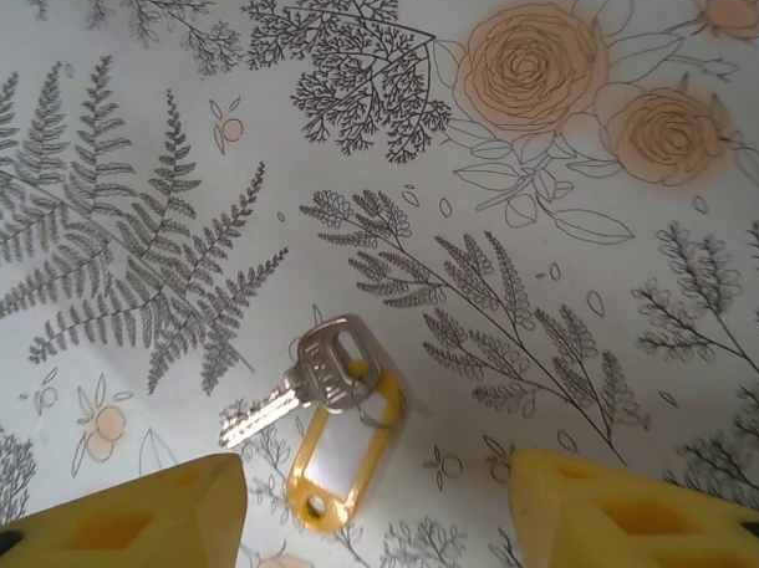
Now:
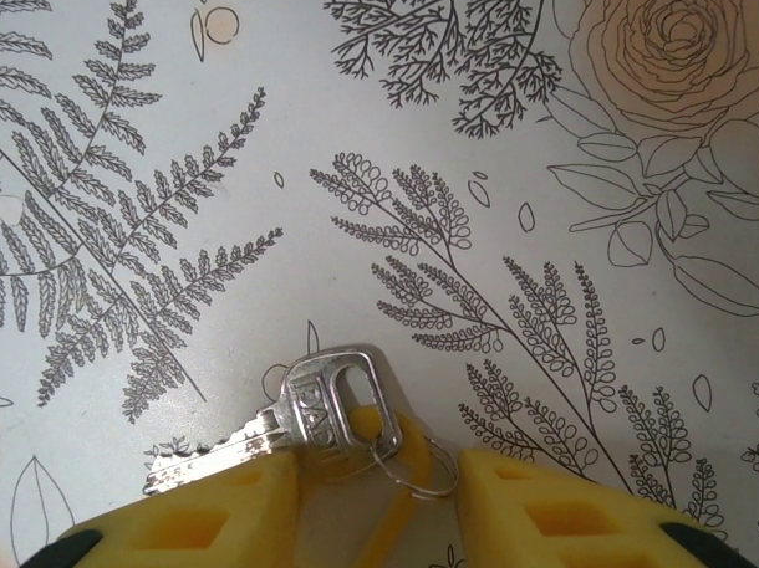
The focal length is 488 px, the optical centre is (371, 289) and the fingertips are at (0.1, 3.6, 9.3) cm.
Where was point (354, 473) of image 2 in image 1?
[354, 406]
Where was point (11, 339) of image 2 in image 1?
[128, 352]
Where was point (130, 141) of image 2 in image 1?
[186, 212]
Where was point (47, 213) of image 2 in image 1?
[142, 267]
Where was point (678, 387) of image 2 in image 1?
[577, 302]
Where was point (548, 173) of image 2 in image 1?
[454, 175]
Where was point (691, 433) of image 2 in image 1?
[593, 334]
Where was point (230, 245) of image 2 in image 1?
[256, 265]
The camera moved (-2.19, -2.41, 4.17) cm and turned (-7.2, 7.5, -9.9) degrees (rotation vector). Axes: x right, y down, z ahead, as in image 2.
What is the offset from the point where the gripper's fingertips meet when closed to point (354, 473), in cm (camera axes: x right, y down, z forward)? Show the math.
In image 1: (354, 406)
Lens distortion: small
Corrected for the turn = (354, 406) rotated by (7.2, -7.5, 9.9) degrees = (276, 334)
Parallax in y = 334 - 473 = -139 px
Pixels from centre = 334 - 289 = 45 px
Depth = (focal length * move down - pixels from centre * move ahead) / parallax = (488 * (-2.41) - 45 * 4.17) / (-139) = (-1176.08 - 187.65) / (-139) = -1363.73 / (-139) = 9.8 cm
Right of the camera = (x - centre x) * depth / focal length = (354 - 371) * 9.8 / 488 = -0.3 cm
Down from the camera = (y - centre y) * depth / focal length = (473 - 289) * 9.8 / 488 = 3.7 cm
Offset = (right, down, depth) - fingertips = (-0.3, 3.7, 9.8) - (0.1, 3.6, 9.3) = (-0.4, 0.1, 0.5) cm
Between the fingers? yes
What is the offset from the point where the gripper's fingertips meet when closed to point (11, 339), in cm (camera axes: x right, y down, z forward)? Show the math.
In image 1: (128, 352)
Lens distortion: small
Corrected for the turn = (128, 352) rotated by (7.2, -7.5, 9.9) degrees = (41, 241)
Parallax in y = 241 - 339 = -98 px
Pixels from centre = 241 - 289 = -48 px
Depth = (focal length * move down - pixels from centre * move ahead) / parallax = (488 * (-2.41) - (-48) * 4.17) / (-98) = (-1176.08 - (-200.16)) / (-98) = -975.92 / (-98) = 10.0 cm
Right of the camera = (x - centre x) * depth / focal length = (11 - 371) * 10.0 / 488 = -7.4 cm
Down from the camera = (y - centre y) * depth / focal length = (339 - 289) * 10.0 / 488 = 1.0 cm
Offset = (right, down, depth) - fingertips = (-7.4, 1.0, 10.0) - (0.1, 3.6, 9.3) = (-7.5, -2.6, 0.7) cm
Between the fingers? no
